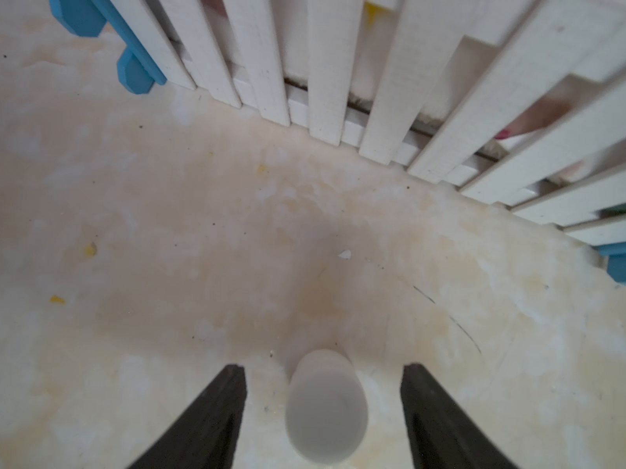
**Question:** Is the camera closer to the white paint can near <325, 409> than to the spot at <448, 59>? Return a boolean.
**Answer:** False

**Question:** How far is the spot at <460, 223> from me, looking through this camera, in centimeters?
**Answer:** It's about 15.2 centimeters away.

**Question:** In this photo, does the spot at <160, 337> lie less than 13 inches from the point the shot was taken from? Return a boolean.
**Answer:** True

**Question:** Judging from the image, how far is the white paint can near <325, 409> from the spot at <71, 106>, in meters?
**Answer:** ~0.214 meters

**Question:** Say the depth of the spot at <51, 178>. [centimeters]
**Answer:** 15.6 centimeters, roughly.

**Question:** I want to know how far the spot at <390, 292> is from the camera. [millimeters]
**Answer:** About 146 millimeters.

